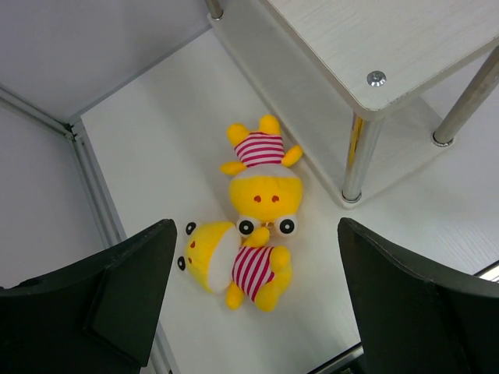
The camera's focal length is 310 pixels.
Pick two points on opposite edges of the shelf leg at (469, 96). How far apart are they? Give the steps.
Physical size ≈ 2.4 cm
Endpoints: (463, 92), (479, 104)
Size in pixels = √((479 - 463)² + (104 - 92)²) = 20 px
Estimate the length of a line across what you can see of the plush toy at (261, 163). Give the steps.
Physical size ≈ 18.6 cm
Endpoints: (261, 118), (261, 225)
Size in pixels = 225 - 118 = 107 px
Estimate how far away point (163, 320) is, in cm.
53.7
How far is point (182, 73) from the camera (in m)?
0.691
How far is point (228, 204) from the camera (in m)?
0.571
